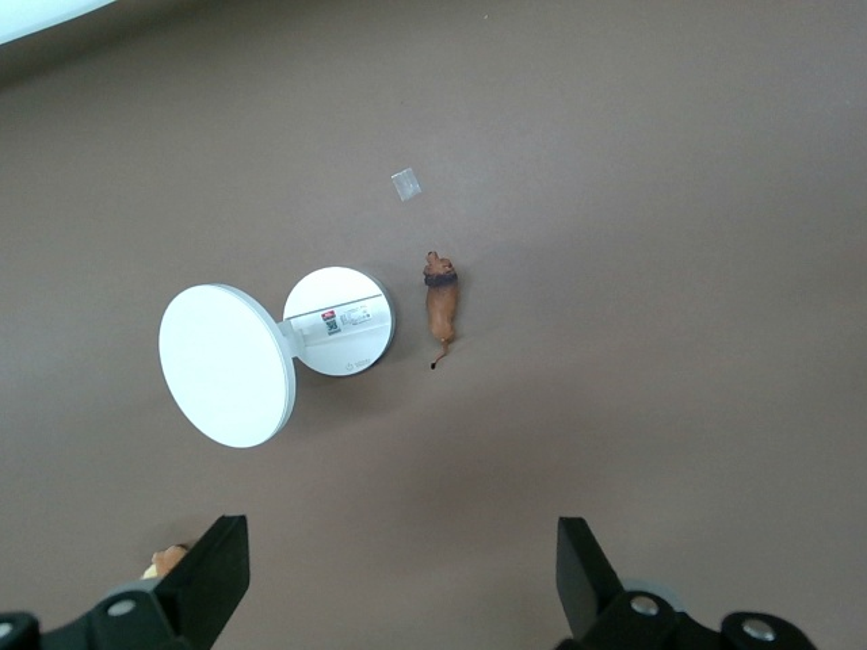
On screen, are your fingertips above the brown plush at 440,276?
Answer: No.
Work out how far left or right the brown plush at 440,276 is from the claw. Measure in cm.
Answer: Right by 1.3 centimetres.
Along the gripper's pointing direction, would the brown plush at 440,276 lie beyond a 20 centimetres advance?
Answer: Yes.
